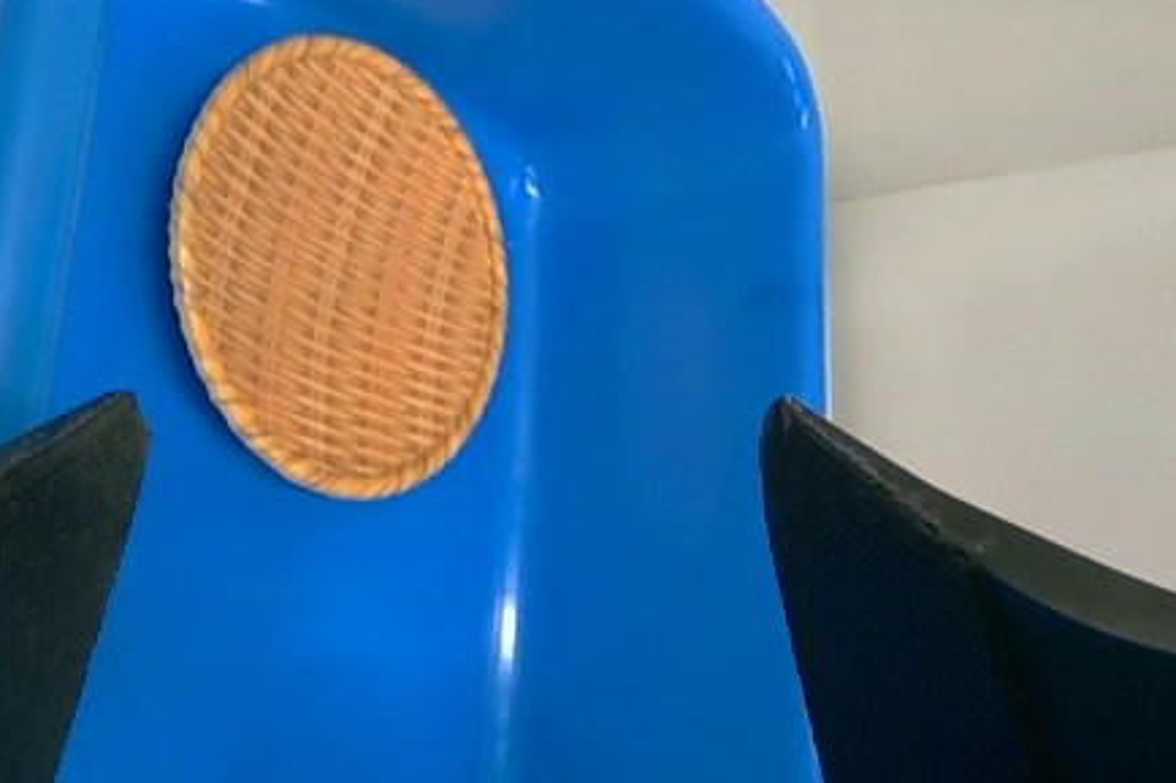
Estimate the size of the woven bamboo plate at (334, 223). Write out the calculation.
True size ≈ 17.2 cm
Edges: (327, 38), (350, 495)
Apparent size = √((350 − 327)² + (495 − 38)²) = 458 px
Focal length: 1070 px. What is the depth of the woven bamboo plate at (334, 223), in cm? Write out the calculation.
Depth = focal length × true size / apparent size = 1070 × 17.2 / 458 = 40.2 cm
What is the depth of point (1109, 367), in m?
0.765
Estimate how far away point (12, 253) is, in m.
0.176
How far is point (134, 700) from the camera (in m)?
0.339
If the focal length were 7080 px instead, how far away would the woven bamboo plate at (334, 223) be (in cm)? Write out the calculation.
Depth = focal length × true size / apparent size = 7080 × 17.2 / 458 = 265.9 cm
